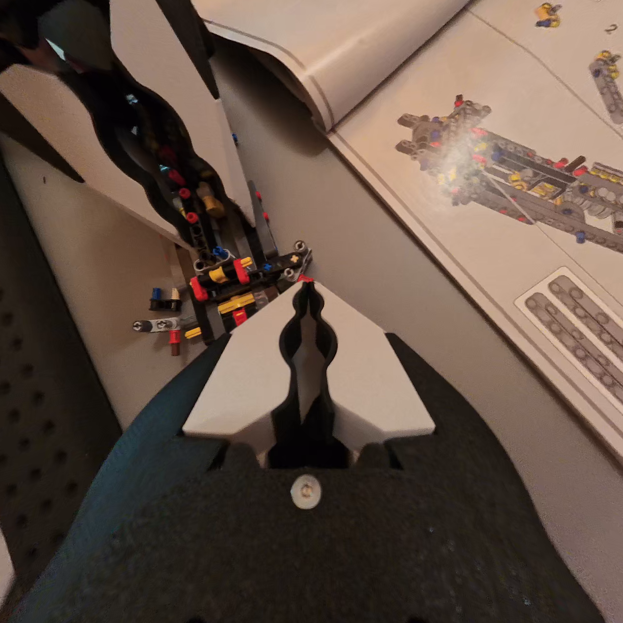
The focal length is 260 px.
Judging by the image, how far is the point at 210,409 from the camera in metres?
0.069

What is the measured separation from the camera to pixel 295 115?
17.9 centimetres

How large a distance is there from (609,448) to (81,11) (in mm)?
309

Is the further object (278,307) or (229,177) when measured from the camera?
(229,177)

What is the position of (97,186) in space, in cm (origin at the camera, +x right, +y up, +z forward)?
(-10.5, 6.1, 12.8)

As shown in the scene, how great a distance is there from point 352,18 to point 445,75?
0.206 ft

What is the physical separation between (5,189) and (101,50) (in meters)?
0.187

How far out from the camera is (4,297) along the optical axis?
0.191m

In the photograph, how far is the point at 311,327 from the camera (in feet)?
0.538

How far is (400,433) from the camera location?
0.209 feet

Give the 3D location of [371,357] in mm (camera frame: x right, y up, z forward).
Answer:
(20, -15, 85)

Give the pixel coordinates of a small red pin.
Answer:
(305, 278)

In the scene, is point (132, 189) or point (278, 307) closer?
point (278, 307)

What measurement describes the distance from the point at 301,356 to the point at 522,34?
22.7 centimetres

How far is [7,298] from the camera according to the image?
19.1cm

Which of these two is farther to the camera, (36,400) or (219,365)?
(36,400)

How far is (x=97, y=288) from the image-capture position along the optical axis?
20.0 cm

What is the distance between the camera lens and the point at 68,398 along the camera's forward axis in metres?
0.175
